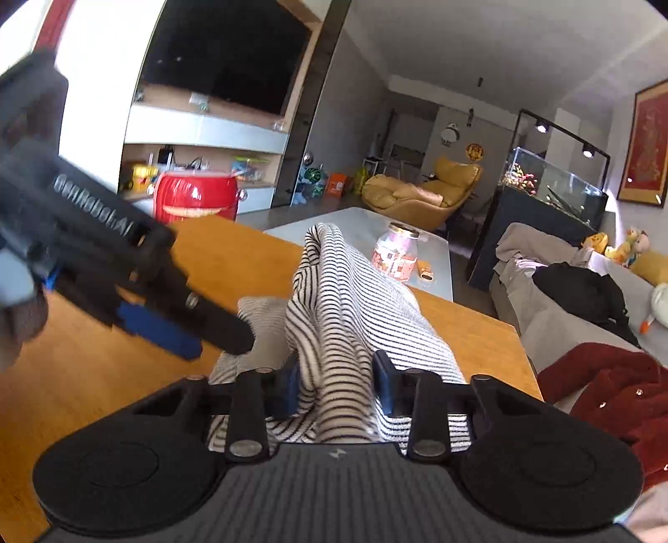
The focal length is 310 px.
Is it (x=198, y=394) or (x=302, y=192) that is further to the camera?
(x=302, y=192)

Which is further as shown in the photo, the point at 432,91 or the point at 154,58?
the point at 432,91

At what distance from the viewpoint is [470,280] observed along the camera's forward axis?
7.981 feet

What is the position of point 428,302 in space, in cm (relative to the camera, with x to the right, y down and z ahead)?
(13.6, 2.7, 45.4)

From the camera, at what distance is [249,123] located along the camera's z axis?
2125 millimetres

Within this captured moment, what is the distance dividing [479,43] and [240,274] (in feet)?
13.371

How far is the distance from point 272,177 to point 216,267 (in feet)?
8.764

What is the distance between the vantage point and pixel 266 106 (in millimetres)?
2285

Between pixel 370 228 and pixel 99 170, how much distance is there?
140.1cm

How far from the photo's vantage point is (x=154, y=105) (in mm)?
1271

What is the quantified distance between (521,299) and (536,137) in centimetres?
363.9

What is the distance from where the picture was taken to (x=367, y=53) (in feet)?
12.268

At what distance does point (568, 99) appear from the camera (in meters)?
2.447

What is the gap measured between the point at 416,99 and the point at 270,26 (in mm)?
4407

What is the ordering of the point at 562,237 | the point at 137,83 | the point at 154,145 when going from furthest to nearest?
the point at 562,237, the point at 154,145, the point at 137,83

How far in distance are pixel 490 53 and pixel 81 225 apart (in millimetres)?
4388

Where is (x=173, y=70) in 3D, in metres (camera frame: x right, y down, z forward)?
(-0.961, -1.248, 1.317)

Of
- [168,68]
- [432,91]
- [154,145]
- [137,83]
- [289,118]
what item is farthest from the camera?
[432,91]

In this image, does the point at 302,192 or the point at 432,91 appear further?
the point at 432,91

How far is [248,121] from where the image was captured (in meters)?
2.247

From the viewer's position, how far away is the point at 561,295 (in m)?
1.115

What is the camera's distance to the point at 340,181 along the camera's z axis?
4830 mm

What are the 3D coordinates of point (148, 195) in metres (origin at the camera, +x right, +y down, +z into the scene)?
(-1.091, -0.511, 1.504)
